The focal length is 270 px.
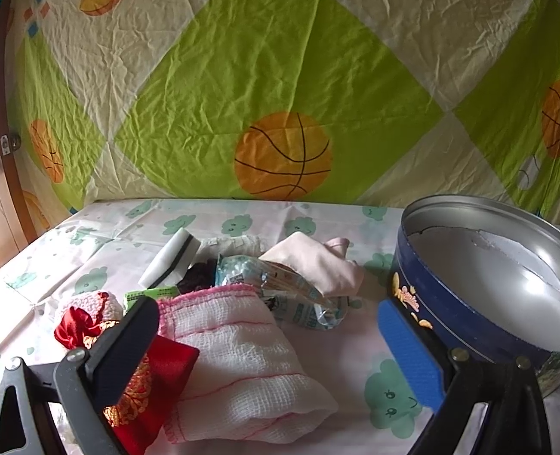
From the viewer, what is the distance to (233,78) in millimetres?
318

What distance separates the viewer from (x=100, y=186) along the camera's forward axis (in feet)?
1.485

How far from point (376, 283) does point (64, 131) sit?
622mm

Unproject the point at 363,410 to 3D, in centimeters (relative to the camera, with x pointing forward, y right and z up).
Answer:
(13.8, 5.7, -12.1)

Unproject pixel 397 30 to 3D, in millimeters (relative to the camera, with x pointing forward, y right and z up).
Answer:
(252, 161, 259)

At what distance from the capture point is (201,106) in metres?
0.345

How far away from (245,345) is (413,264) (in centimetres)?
13.2

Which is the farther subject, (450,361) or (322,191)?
(322,191)

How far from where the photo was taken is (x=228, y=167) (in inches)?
15.50

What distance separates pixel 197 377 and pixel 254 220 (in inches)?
10.97

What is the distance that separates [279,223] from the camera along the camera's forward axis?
38.0cm

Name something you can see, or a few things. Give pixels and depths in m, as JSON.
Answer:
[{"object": "folded white towel", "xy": [250, 364], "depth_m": 0.139}, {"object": "red pouch", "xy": [155, 382], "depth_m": 0.105}, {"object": "white sponge", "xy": [172, 257], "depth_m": 0.222}, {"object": "pink cloth", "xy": [314, 261], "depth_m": 0.219}, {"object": "crinkled packet", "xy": [275, 287], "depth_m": 0.203}]

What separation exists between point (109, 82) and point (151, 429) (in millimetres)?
488

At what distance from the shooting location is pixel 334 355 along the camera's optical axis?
7.17 inches

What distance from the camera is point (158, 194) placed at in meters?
0.459

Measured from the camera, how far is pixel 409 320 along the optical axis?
9.1 cm

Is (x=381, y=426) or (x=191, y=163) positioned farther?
(x=191, y=163)
